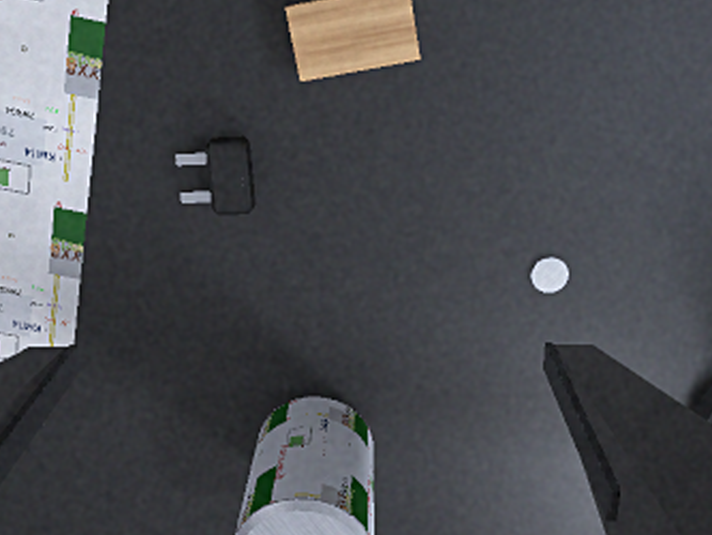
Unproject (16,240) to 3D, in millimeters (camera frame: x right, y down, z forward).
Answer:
(-202, -16, 469)

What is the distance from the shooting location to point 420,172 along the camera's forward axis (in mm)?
450

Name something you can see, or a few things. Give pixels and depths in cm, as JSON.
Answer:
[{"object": "plug", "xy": [225, 176], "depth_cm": 43.2}, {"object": "can", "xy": [308, 510], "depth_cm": 40.0}, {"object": "coin", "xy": [550, 274], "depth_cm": 46.9}, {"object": "block", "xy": [353, 33], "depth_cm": 39.1}]

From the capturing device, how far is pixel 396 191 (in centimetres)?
45.4

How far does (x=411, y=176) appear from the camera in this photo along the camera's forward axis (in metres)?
0.451

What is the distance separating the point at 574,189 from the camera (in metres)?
0.452

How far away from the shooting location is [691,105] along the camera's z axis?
434 millimetres

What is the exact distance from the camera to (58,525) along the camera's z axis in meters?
0.540

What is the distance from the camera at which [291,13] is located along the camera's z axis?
1.272 feet

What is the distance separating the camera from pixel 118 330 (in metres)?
0.489
